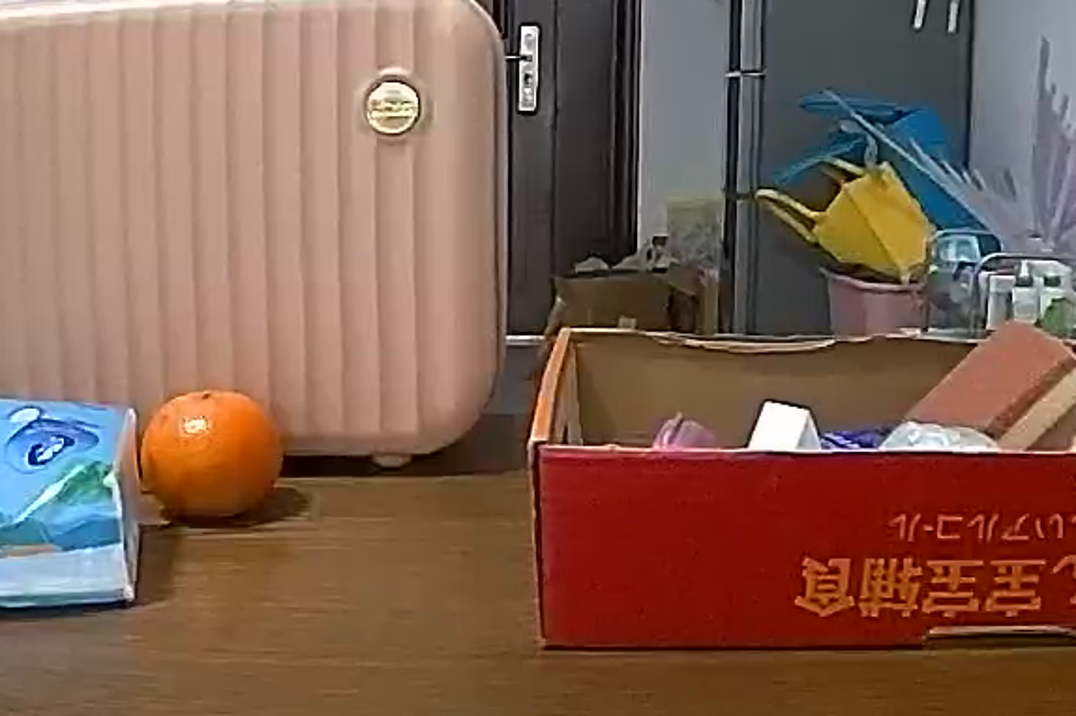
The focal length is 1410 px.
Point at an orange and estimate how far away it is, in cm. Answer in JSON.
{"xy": [210, 456], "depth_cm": 57.6}
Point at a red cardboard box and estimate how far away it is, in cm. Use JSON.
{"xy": [975, 548], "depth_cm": 46.3}
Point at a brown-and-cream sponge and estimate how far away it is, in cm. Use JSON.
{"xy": [1015, 379], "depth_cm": 55.3}
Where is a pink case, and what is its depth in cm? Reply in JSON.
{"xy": [203, 210], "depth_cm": 62.0}
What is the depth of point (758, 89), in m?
3.12
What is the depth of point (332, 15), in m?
0.60
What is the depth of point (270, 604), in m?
0.50
